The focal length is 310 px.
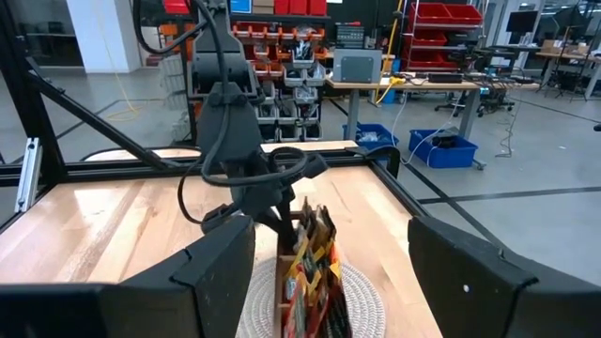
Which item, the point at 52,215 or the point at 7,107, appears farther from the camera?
the point at 7,107

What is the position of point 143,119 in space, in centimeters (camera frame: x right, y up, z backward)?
(-183.8, 58.3, -348.1)

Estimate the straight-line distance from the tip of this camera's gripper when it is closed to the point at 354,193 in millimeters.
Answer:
551

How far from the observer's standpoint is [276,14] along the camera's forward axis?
79.82 inches

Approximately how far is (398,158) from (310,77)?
153.9 cm

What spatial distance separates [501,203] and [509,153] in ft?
3.596

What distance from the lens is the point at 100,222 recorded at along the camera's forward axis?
53.8cm

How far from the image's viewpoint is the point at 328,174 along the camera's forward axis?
0.733 metres

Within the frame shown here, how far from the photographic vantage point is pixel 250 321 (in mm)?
361

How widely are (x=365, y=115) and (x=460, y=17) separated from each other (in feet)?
6.985

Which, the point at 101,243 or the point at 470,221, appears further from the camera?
the point at 470,221

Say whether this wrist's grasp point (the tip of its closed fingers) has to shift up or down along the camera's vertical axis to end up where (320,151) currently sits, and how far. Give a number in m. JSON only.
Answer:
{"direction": "up", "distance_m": 0.069}

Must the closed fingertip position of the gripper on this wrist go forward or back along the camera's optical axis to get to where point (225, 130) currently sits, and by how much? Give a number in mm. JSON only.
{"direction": "forward", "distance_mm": 183}

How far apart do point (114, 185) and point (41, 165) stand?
0.141 meters

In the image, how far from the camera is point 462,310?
0.075 metres

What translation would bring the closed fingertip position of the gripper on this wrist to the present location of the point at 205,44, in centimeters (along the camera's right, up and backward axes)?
(-12.7, 16.9, -25.3)

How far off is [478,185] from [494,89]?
779 millimetres

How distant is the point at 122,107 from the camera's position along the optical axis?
12.756 feet

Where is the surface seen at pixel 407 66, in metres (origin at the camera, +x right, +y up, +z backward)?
(1.227, 1.225, -3.562)

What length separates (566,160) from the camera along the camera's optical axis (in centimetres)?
281.8

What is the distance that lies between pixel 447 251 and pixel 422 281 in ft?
0.064

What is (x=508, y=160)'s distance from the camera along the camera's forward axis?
279.9 centimetres

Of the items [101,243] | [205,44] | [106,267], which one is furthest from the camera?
[101,243]

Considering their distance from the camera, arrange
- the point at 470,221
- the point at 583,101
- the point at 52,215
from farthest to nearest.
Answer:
the point at 583,101
the point at 470,221
the point at 52,215

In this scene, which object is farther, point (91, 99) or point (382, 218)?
point (91, 99)

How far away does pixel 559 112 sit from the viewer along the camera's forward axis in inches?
171.13

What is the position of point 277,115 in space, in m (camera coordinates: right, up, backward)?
(-0.189, 0.406, -2.272)
